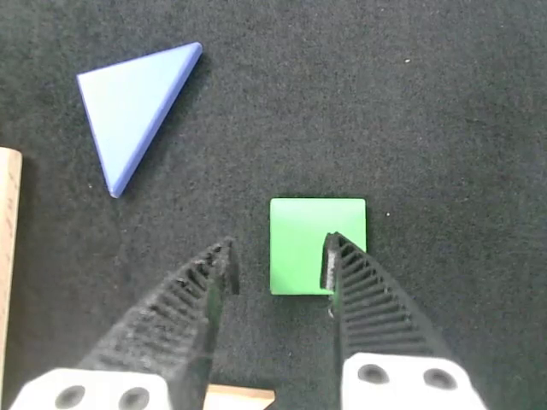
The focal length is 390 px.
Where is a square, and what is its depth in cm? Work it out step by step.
Position in the image: (316, 243)
Edges: (317, 198), (317, 295)
Apparent size = 295 - 198 = 97 px
True size ≈ 3.6 cm
Distance = focal length * true size / apparent size = 390 * 3.6 / 97 = 14.5 cm
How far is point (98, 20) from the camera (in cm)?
15.8
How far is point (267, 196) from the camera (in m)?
0.153
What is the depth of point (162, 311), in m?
0.094
